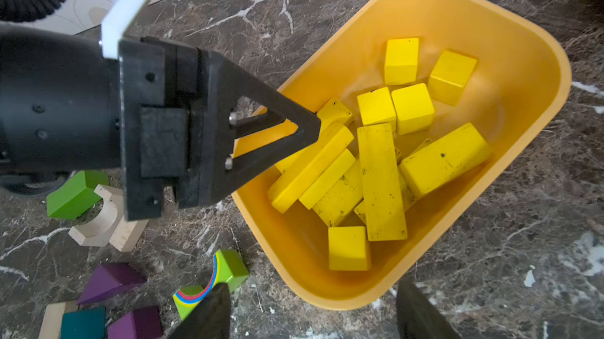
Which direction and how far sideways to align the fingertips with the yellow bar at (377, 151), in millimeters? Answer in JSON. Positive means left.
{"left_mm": -54}

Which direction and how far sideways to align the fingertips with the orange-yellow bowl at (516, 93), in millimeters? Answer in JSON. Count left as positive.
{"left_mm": -169}

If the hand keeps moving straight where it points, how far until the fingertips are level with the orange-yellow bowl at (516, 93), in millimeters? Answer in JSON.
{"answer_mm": 147}

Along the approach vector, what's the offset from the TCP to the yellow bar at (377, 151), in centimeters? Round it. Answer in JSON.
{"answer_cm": 13}

